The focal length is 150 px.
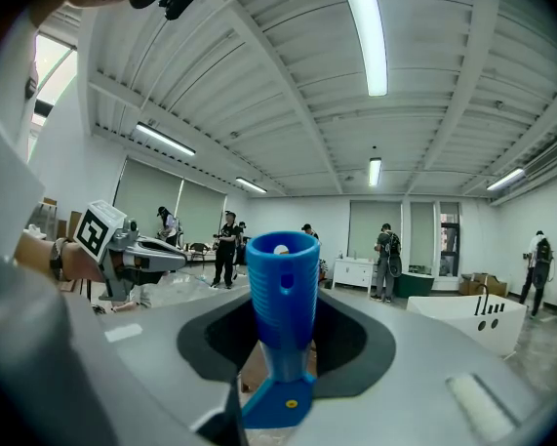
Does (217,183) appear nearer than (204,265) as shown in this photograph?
No

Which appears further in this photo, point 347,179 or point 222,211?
point 222,211

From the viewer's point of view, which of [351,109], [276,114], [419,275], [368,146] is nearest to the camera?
[351,109]

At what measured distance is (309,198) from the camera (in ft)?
16.294

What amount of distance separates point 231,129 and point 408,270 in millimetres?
5228

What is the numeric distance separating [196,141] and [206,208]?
9.820 feet

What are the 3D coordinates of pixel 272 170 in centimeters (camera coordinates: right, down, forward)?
(-16.1, -136.5, 368.8)

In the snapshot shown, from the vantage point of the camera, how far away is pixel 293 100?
134.1cm

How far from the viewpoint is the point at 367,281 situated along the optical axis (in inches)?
126.85

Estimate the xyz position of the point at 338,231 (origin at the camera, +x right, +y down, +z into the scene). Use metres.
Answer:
(1.842, 0.281, 4.356)

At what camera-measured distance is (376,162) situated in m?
2.007

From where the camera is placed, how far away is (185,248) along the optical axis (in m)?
4.242

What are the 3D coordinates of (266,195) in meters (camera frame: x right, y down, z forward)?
(-0.464, -1.070, 5.709)

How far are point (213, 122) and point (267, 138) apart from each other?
97.2 centimetres

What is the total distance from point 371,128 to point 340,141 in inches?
21.79

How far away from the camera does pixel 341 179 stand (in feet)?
11.831

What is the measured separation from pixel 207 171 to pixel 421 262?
6899 millimetres

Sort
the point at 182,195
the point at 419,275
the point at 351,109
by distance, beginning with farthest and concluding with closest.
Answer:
the point at 182,195
the point at 419,275
the point at 351,109

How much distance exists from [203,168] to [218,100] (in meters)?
2.911

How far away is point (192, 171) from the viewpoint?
421.2cm

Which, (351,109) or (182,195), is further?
(182,195)

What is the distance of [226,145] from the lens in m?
2.745

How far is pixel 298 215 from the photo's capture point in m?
5.068
